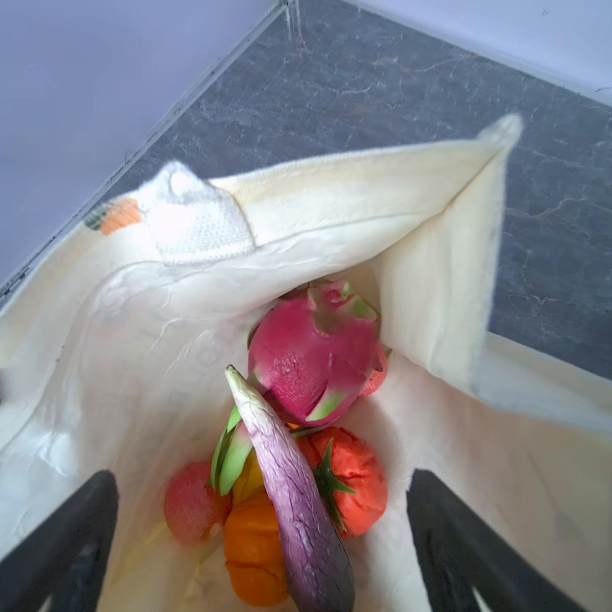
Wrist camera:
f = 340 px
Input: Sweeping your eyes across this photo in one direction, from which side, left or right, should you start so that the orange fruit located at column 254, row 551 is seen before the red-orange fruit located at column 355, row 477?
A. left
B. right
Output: A
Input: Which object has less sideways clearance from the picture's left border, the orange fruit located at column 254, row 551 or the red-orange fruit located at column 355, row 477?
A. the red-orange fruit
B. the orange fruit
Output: B
